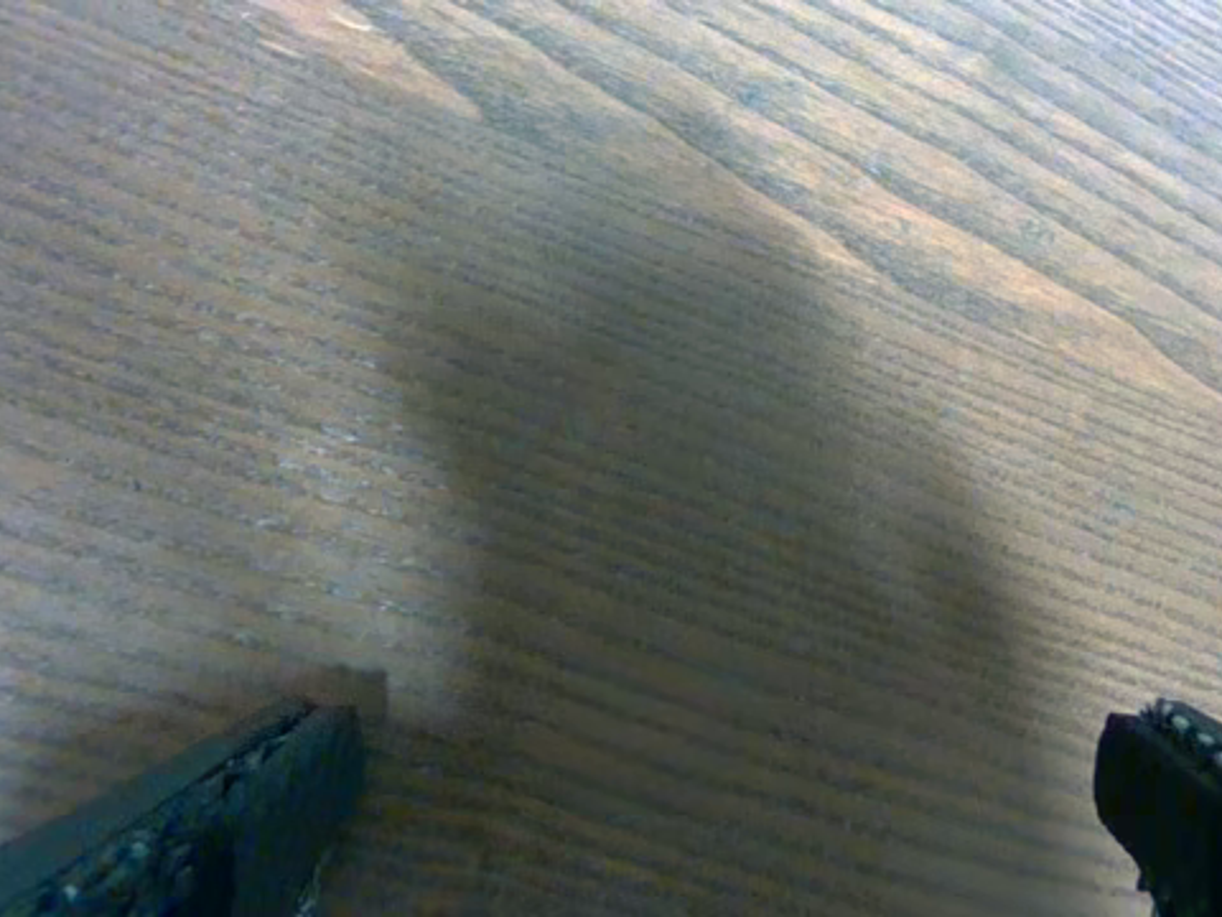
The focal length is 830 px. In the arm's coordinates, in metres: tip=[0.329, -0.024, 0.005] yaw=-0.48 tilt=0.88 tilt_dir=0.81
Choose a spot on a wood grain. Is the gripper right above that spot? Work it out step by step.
Wood grain: at (815, 385)
Where the gripper would land: (679, 756)
Error right in the image ≈ 0.022 m
Error up in the image ≈ 0.060 m
Image right, in the arm's axes = (cos(yaw), sin(yaw)) = (cos(-0.48), sin(-0.48)) = (0.887, -0.462)
Image up, in the arm's axes = (-sin(yaw), cos(yaw)) = (0.462, 0.887)
Move = error right · image right + error up · image up = 0.022 · (0.887, -0.462) + 0.060 · (0.462, 0.887) = (0.047, 0.043) m
Goal = tip + move = (0.329, -0.024) + (0.047, 0.043) = (0.376, 0.019) m
Length of the move = √(0.047² + 0.043²) = 0.064 m
Lined up (within 0.02 m)? 0.064 ≥ 0.02, so no
